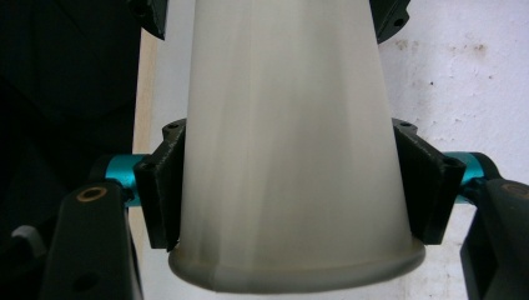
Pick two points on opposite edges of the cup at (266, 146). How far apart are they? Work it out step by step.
Real size ≈ 6.0 cm
Edges: (186, 146), (396, 146)
Size in pixels = 396 − 186 = 210 px
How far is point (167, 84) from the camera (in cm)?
17.3
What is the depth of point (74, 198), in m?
0.064
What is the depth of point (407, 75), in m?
0.174
